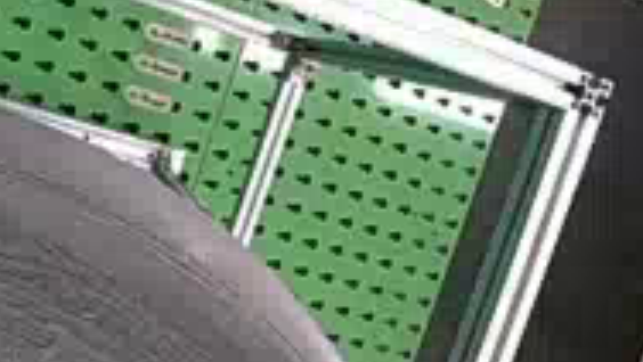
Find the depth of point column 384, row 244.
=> The depth is 132.7 cm.
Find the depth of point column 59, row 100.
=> The depth is 105.9 cm.
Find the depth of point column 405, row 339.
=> The depth is 138.7 cm.
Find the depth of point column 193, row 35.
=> The depth is 111.3 cm.
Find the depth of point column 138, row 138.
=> The depth is 108.4 cm.
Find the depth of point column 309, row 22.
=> The depth is 117.9 cm.
